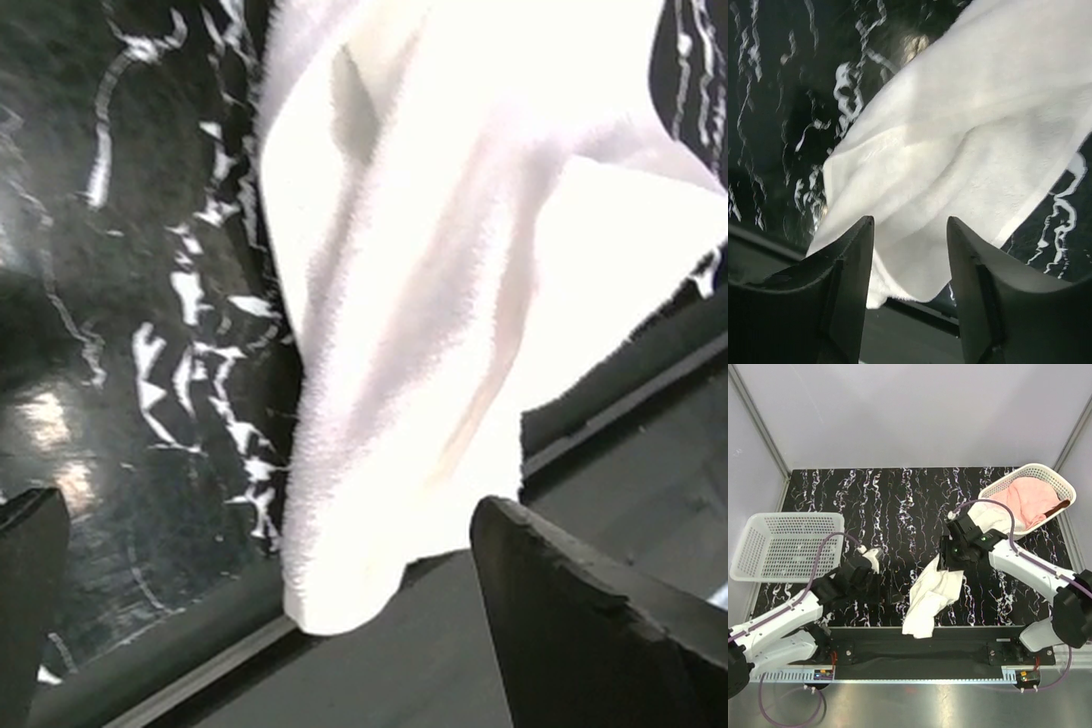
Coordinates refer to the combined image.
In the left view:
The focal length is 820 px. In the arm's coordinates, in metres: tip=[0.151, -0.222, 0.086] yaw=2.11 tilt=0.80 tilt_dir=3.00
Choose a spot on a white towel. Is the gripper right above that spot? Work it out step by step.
White towel: pixel (445, 220)
Spot straight below the gripper: (103, 416)
Gap right in the image ~ 0.085 m
Gap up in the image ~ 0.051 m
Image right, in the arm's axes = (cos(yaw), sin(yaw)) = (cos(2.11), sin(2.11)) = (-0.513, 0.858)
Image up, in the arm's axes = (-sin(yaw), cos(yaw)) = (-0.858, -0.513)
Move = gap right * image right + gap up * image up = 0.085 * (-0.513, 0.858) + 0.051 * (-0.858, -0.513) = (-0.087, 0.047) m
Goal = tip + move = (0.151, -0.222) + (-0.087, 0.047) = (0.064, -0.175) m
Distance to move = sqrt((-0.087)**2 + 0.047**2) = 0.099 m
Lined up (within 0.02 m)? 0.099 >= 0.02, so no
